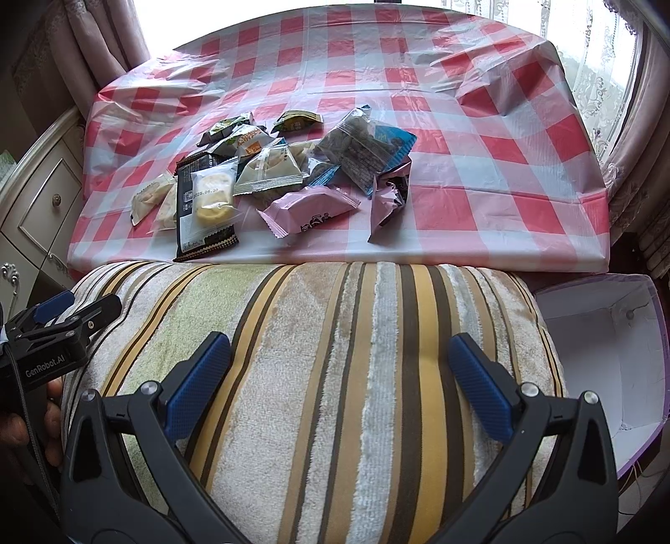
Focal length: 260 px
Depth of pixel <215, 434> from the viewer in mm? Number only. 74
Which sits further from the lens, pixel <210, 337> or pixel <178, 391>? pixel <210, 337>
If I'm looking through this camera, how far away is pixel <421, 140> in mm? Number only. 273
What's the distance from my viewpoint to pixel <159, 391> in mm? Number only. 61
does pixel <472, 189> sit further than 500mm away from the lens no
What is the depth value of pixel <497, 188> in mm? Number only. 224
